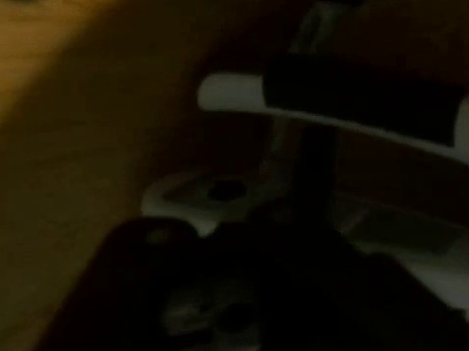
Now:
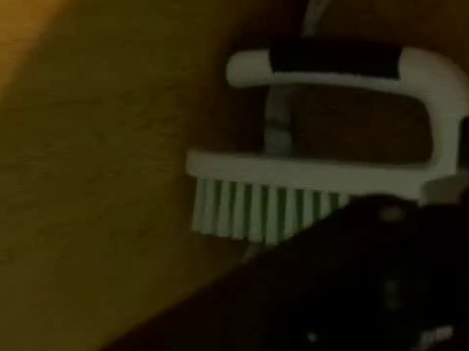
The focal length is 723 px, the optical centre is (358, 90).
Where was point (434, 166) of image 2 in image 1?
hidden
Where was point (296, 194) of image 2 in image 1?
out of view
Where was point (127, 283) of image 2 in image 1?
out of view
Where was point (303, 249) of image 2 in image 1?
on the gripper
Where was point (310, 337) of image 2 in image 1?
on the gripper
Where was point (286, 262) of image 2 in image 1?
on the gripper
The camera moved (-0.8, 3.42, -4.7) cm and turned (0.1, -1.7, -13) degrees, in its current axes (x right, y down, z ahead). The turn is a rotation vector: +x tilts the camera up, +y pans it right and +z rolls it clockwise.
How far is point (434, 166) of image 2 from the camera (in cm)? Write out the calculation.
Same point in image 1: hidden, so can't triangulate
Depth by eye ≈ 21.3 cm
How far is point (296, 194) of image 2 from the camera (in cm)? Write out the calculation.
Same point in image 1: out of view, so can't triangulate
Depth by eye ≈ 23.0 cm
